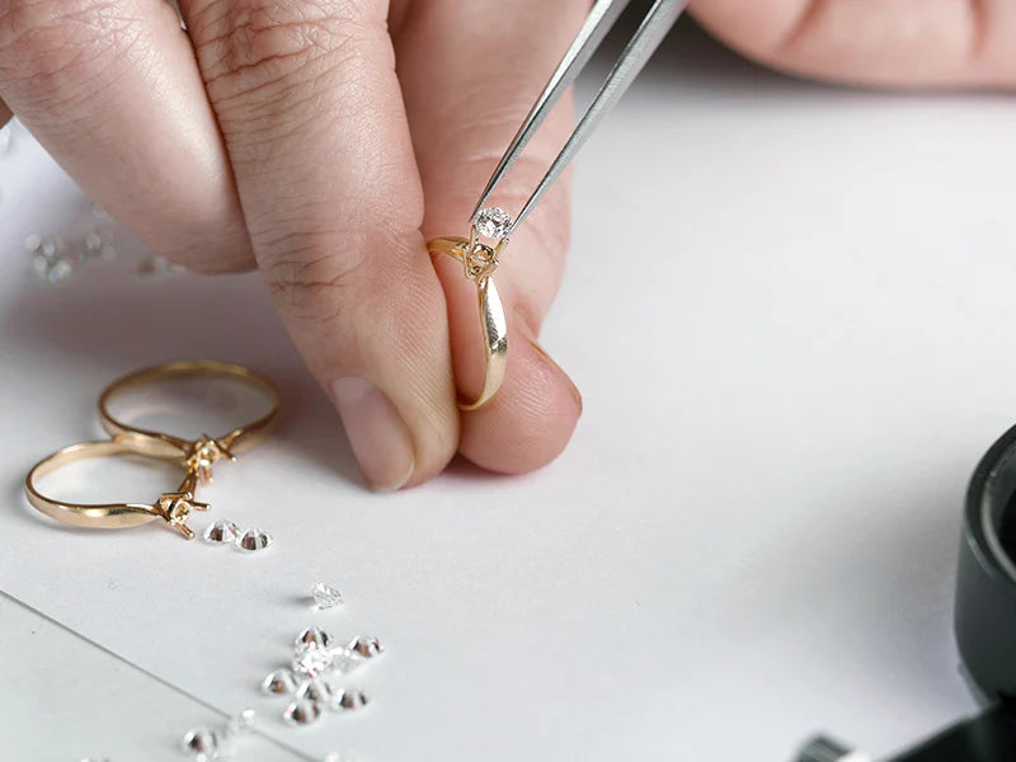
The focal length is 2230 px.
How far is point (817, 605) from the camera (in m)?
0.226
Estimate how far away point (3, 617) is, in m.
0.230
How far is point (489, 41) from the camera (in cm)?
27.2
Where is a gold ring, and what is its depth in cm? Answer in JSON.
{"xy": [205, 443], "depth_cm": 25.0}
